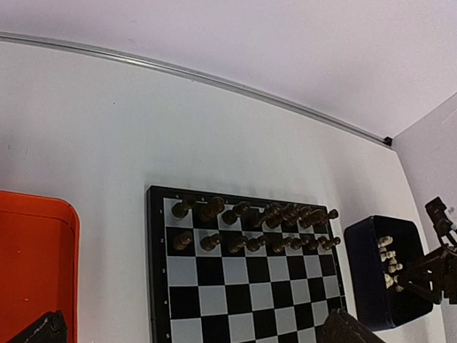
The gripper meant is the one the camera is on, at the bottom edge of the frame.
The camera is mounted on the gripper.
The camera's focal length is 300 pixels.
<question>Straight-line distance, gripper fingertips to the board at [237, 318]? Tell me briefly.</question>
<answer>Close to 9.0 inches.</answer>
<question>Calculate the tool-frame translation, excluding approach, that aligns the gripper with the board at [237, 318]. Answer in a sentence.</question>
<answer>It's 1.8 inches to the right and 6.8 inches down in the gripper's frame.</answer>
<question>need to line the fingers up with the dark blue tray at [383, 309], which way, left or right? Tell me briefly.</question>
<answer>For the dark blue tray at [383, 309], it's right.</answer>
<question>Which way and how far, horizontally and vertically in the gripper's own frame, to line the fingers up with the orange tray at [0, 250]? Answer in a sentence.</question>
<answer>Move the gripper 7.2 inches to the left and 3.0 inches down.</answer>
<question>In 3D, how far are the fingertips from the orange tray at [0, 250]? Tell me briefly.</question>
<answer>roughly 9.2 inches</answer>
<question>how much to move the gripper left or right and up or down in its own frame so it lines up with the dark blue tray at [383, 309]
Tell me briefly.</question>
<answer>Go 10.8 inches to the right and 9.3 inches down.</answer>
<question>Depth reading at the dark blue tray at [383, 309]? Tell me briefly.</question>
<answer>I'd say 13.8 inches.</answer>
